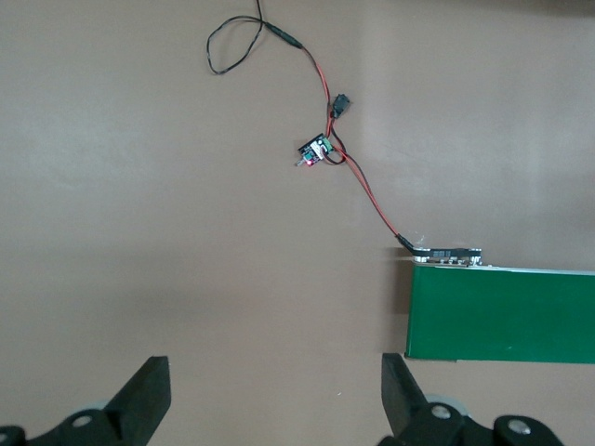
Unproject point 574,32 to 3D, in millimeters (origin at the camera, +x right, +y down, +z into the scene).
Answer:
(459, -328, 602)

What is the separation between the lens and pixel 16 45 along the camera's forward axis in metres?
0.58

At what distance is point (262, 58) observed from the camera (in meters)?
0.59

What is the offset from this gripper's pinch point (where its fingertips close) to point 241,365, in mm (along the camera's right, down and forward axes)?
(-95, 183, 470)

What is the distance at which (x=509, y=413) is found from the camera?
2.156 feet

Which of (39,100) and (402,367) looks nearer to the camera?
(402,367)

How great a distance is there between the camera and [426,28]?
59.4 cm

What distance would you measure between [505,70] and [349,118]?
0.912ft

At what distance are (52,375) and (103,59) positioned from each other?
1.800 feet

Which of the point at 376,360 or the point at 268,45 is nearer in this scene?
the point at 268,45

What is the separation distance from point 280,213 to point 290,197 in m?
0.03

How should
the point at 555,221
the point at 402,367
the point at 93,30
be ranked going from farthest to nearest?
the point at 555,221
the point at 93,30
the point at 402,367

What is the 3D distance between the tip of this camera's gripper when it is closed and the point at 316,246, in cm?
45.9

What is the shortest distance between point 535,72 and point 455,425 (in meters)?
0.70

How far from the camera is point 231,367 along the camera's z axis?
63.4cm

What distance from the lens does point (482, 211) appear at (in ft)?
2.05

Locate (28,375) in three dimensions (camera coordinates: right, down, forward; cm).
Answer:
(-47.5, 26.0, 62.3)

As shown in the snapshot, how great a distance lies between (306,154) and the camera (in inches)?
23.58

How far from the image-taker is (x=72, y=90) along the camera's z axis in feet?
1.92

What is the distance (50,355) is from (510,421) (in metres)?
0.74

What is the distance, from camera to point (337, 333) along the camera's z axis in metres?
0.64

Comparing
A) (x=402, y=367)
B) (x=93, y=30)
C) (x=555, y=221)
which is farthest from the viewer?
(x=555, y=221)

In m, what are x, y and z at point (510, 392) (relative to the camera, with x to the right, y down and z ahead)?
(0.385, 0.303, 0.653)

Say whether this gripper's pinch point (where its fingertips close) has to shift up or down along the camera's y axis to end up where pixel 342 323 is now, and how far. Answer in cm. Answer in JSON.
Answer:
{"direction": "down", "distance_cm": 10.8}

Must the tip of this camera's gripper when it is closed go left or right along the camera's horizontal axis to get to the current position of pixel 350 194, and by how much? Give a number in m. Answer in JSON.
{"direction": "right", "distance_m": 0.096}

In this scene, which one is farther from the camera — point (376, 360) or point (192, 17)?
point (376, 360)

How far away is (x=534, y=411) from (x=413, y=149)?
53.1 centimetres
